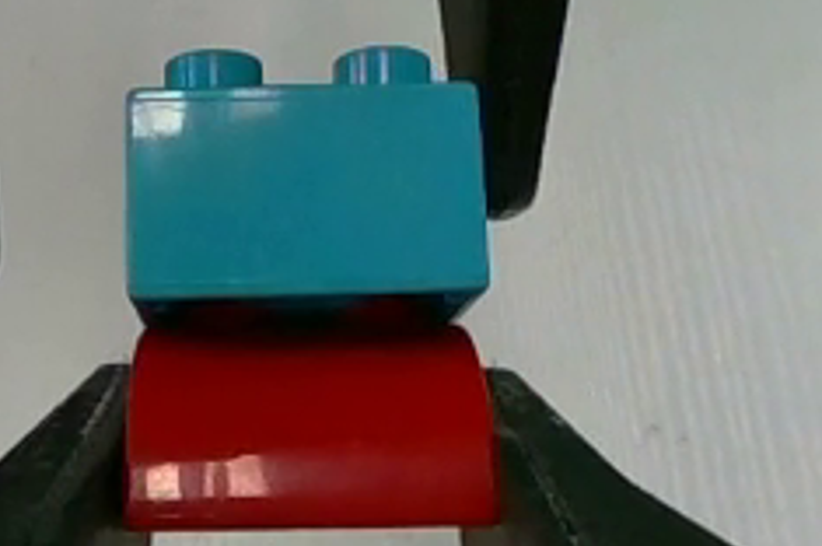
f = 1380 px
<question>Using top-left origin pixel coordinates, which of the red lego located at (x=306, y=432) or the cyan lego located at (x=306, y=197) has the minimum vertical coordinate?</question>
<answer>the cyan lego</answer>
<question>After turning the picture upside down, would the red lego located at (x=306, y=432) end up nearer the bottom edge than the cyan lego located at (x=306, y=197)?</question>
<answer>no</answer>
